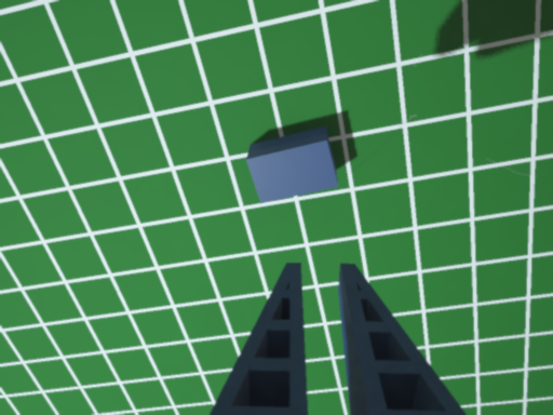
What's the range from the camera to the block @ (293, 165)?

Approximately 21.1cm

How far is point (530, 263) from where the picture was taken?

Approximately 25.0cm

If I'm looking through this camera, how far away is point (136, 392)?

Approximately 31.6cm

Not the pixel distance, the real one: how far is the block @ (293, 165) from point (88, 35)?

Approximately 10.2cm

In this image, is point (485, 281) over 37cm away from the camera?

No

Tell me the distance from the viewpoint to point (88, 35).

Approximately 20.5cm

